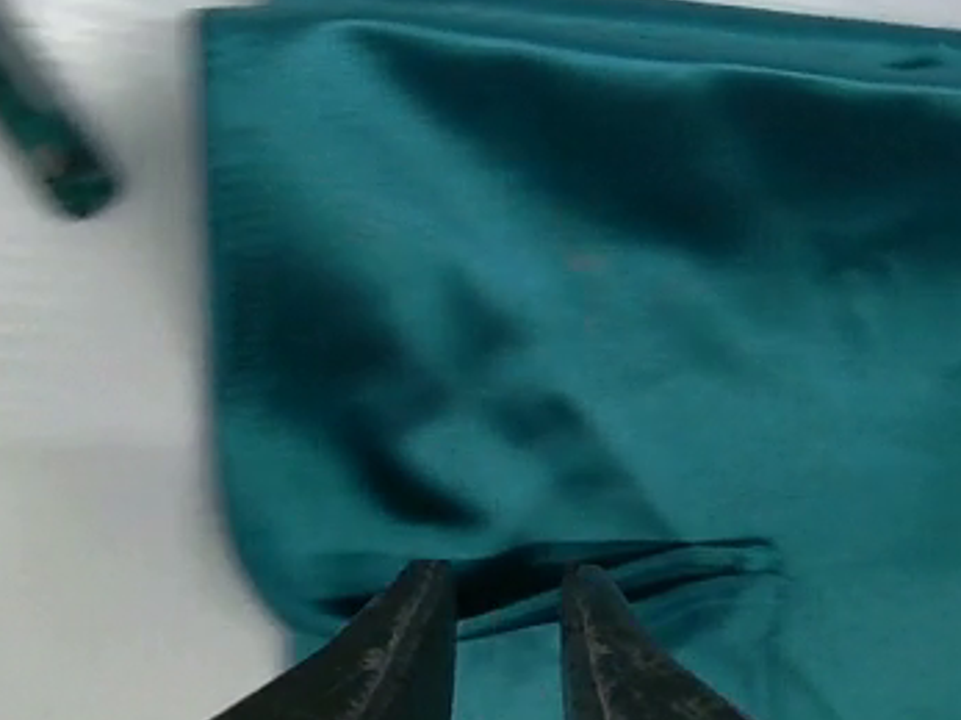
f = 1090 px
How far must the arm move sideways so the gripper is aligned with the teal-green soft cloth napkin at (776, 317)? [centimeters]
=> right by 5.8
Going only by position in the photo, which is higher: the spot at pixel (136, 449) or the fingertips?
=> the spot at pixel (136, 449)
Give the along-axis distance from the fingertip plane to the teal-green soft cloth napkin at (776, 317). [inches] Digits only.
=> 3.8
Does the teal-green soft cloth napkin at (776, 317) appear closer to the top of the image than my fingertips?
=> yes
